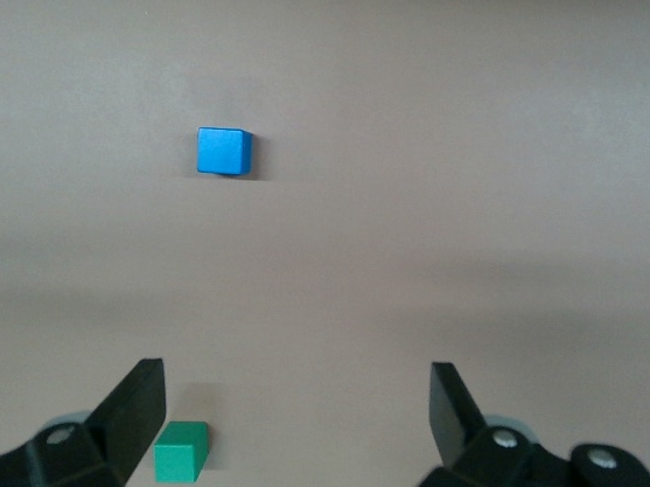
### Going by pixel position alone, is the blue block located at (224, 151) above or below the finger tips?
above

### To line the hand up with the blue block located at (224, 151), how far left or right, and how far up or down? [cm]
10.3 left and 8.3 up

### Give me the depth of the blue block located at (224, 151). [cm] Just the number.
49.0

